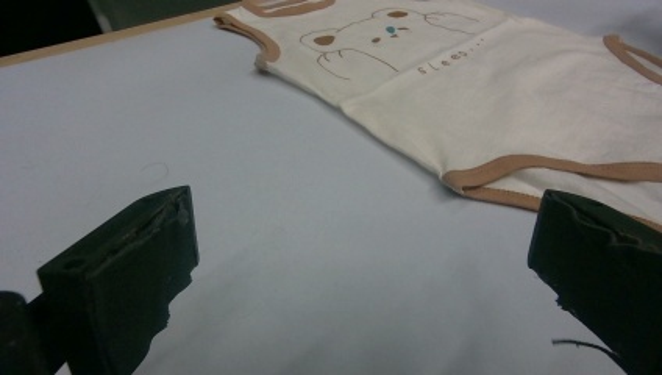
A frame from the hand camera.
- Which object has the greater depth, the surface at (5, 116) or the surface at (311, 327)?
a) the surface at (311, 327)
b) the surface at (5, 116)
- b
- distance from camera to the surface at (155, 324)?
a) 2.7 inches
b) 4.2 inches
- a
- Estimate depth: the surface at (548, 264).
a) 1.8 inches
b) 3.2 inches
c) 5.7 inches
d) 1.0 inches
- b
- which one closer to camera, the surface at (274, 121) or the surface at (205, 61)?
a) the surface at (274, 121)
b) the surface at (205, 61)
- a
- Judge whether the surface at (581, 189) lies more than 15 inches away from the camera.
a) No
b) Yes
- a
- What distance is there between the surface at (581, 189) and the surface at (548, 264)?
a) 4.9 inches
b) 7.8 inches
- a
- In the actual world, the surface at (155, 324) is how far from the surface at (311, 327)?
a) 2.9 inches
b) 5.7 inches
- a
- Tell me how far it is between the surface at (5, 116) and the surface at (205, 61).
a) 4.1 inches
b) 5.9 inches
- b
